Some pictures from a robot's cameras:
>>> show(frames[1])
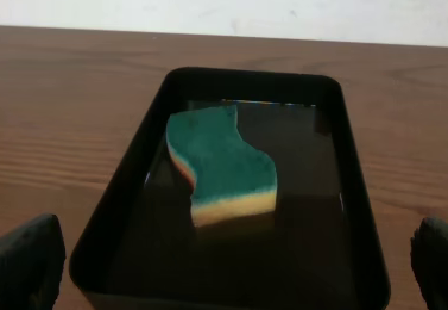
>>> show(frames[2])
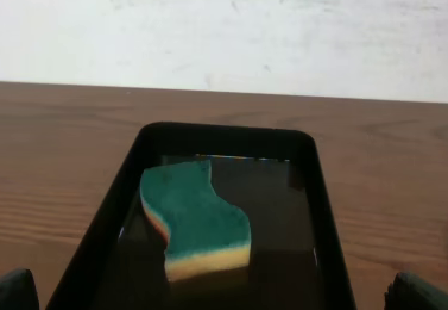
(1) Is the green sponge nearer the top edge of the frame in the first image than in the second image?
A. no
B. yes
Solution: B.
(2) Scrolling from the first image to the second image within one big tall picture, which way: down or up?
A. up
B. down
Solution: A.
